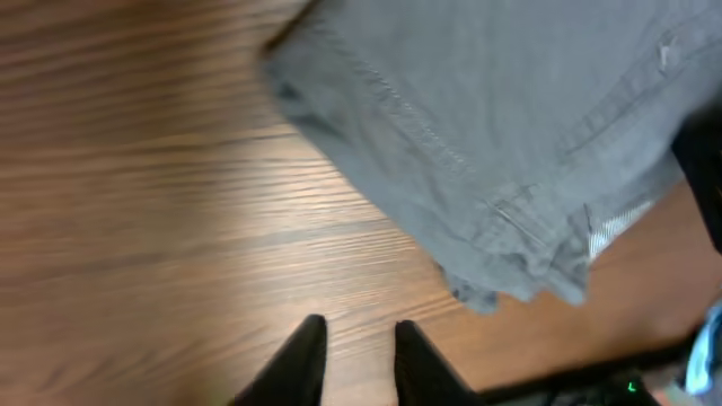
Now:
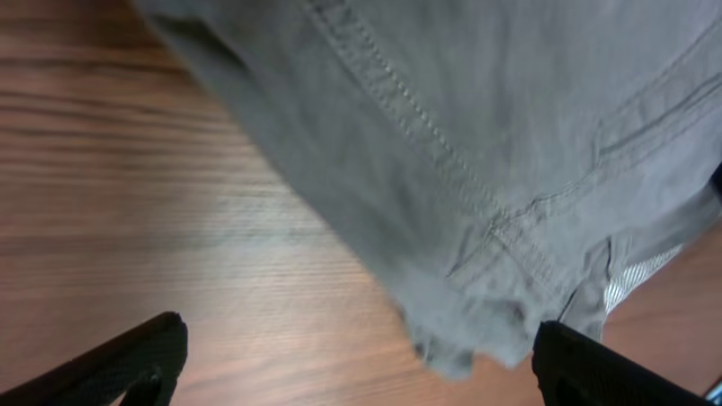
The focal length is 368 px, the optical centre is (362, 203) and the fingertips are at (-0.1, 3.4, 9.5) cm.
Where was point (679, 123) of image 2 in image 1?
[623, 125]
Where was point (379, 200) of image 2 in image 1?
[424, 201]
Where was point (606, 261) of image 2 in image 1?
[586, 219]
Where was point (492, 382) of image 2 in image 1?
[514, 314]
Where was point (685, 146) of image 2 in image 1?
[633, 137]
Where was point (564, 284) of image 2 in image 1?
[554, 239]
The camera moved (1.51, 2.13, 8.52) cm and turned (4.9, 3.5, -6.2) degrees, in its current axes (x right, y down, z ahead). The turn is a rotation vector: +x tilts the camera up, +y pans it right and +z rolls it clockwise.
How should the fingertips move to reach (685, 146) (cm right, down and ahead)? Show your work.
Match in image 1: (633, 137)
Lens distortion: small
With the camera's turn undone = (633, 137) rotated by (-4.9, -3.5, 6.2) degrees = (601, 198)
Parallax in x = 601 − 685 = -84 px
Pixels from centre = 601 − 362 = 239 px
Depth = (focal length × move right − pixels from centre × move ahead) / parallax = (368 × 1.51 − 239 × 8.52) / (-84) = (555.68 − 2036.28) / (-84) = -1480.6 / (-84) = 17.6 cm
Right of the camera ≈ 15.7 cm
Down from the camera ≈ -2.8 cm
Offset = (right, down, depth) − fingertips = (15.7, -2.8, 17.6) − (-0.1, 3.4, 9.5) = (15.8, -6.2, 8.1) cm
Would the fingertips close on that exact spot? no
